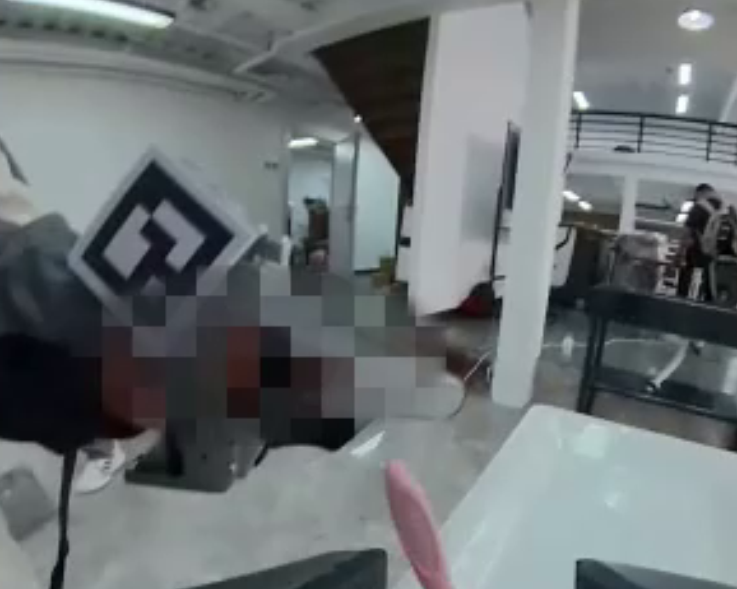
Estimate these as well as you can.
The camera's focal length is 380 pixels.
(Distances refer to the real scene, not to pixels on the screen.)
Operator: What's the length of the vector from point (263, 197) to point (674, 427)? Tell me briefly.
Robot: Measured point to point, point (263, 197) and point (674, 427) are 482cm apart.
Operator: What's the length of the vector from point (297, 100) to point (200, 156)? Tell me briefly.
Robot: Measured point to point, point (297, 100) and point (200, 156) are 135cm apart.
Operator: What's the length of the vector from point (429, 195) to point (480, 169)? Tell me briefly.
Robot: Measured point to point, point (429, 195) and point (480, 169) are 72cm apart.
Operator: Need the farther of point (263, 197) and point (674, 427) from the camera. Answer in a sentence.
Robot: Of point (263, 197) and point (674, 427), the more distant from the viewpoint is point (263, 197).
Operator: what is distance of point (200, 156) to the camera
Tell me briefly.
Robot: The camera is separated from point (200, 156) by 426cm.
